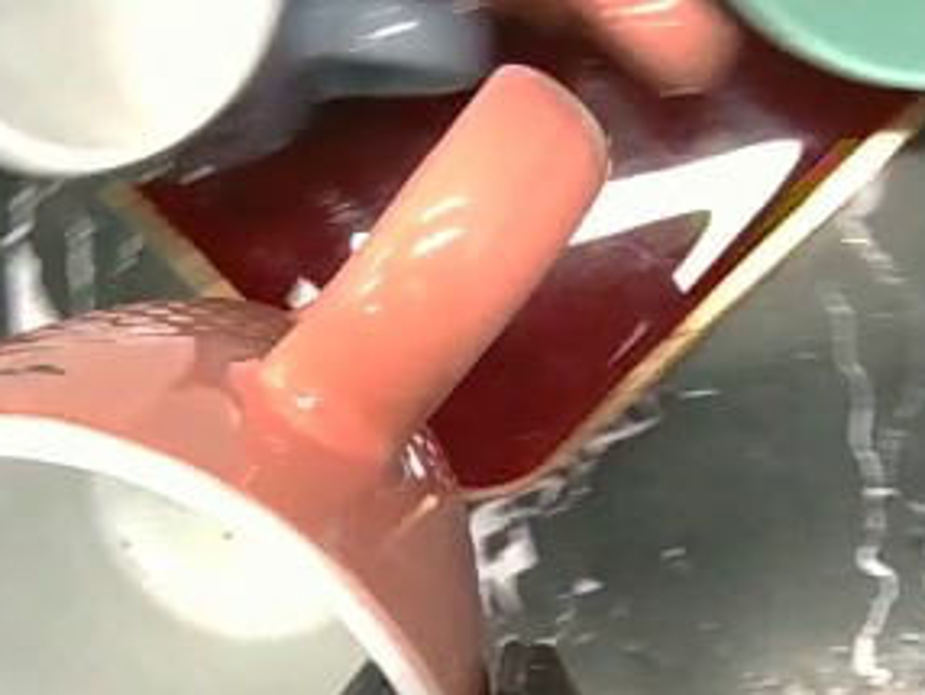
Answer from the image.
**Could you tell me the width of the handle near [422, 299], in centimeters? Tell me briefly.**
Side to side, the width of the handle near [422, 299] is about 1.5 cm.

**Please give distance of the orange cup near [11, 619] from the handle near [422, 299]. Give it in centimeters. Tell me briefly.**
The orange cup near [11, 619] and the handle near [422, 299] are 7.7 cm apart.

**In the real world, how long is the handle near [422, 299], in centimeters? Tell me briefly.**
At full length, the handle near [422, 299] measures close to 3.9 cm.

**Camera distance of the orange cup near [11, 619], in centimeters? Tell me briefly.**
The distance from the camera to the orange cup near [11, 619] is 16.9 cm.

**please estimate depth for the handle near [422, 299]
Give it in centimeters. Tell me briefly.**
Measured from the camera, the handle near [422, 299] is 12.3 cm away.

